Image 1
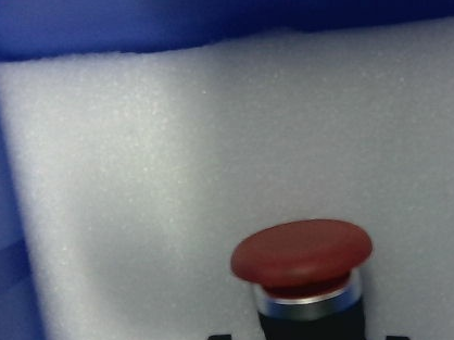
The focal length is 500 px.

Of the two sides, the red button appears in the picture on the right.
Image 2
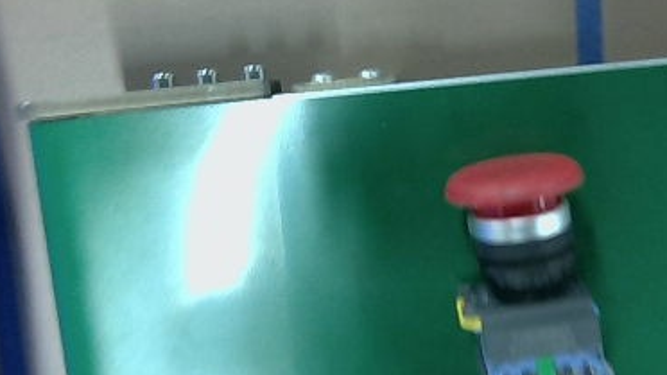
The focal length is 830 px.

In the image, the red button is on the right.
